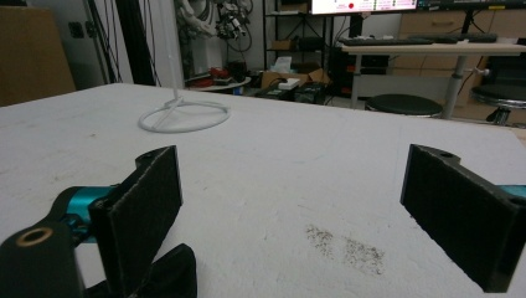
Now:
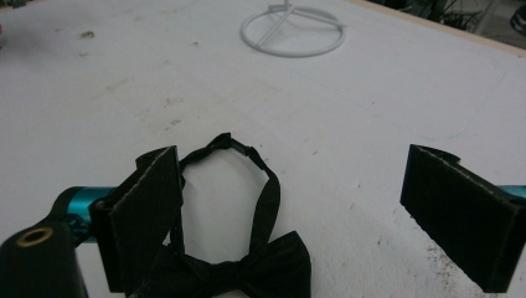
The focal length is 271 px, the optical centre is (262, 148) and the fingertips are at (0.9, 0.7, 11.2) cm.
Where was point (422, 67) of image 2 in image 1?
[290, 124]
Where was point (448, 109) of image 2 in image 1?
[311, 144]
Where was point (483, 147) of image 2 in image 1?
[339, 160]
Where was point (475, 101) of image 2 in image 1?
[330, 136]
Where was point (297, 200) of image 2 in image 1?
[188, 224]
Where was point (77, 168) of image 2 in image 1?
out of view
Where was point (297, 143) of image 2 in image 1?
[188, 185]
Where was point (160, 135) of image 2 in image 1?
[42, 205]
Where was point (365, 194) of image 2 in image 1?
[251, 207]
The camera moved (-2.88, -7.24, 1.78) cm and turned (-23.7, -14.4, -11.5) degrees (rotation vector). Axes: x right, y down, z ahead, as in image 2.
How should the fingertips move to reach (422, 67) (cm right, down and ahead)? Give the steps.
Same point in image 1: (290, 124)
Lens distortion: small
Corrected for the turn = (290, 124) rotated by (23.7, 14.4, 11.5) degrees = (390, 9)
Disparity in y = 9 − 67 = -58 px
Pixels from centre = 9 − 148 = -139 px
Depth = (focal length × move down − pixels from centre × move ahead) / disparity = (271 × (-7.24) − (-139) × 1.78) / (-58) = (-1962.04 − (-247.42)) / (-58) = -1714.62 / (-58) = 29.6 cm
Right of the camera ≈ 17.7 cm
Down from the camera ≈ -8.9 cm
Offset = (right, down, depth) − fingertips = (17.7, -8.9, 29.6) − (0.9, 0.7, 11.2) = (16.8, -9.6, 18.4) cm
Between the fingers? no
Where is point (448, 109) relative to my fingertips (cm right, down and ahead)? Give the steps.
Same point in image 1: (311, 144)
Lens distortion: small
Corrected for the turn = (311, 144) rotated by (23.7, 14.4, 11.5) degrees = (408, 39)
Disparity in y = 39 − 109 = -70 px
Pixels from centre = 39 − 148 = -109 px
Depth = (focal length × move down − pixels from centre × move ahead) / disparity = (271 × (-7.24) − (-109) × 1.78) / (-70) = (-1962.04 − (-194.02)) / (-70) = -1768.02 / (-70) = 25.3 cm
Right of the camera ≈ 17.6 cm
Down from the camera ≈ -3.7 cm
Offset = (right, down, depth) − fingertips = (17.6, -3.7, 25.3) − (0.9, 0.7, 11.2) = (16.7, -4.4, 14.1) cm
Between the fingers? no
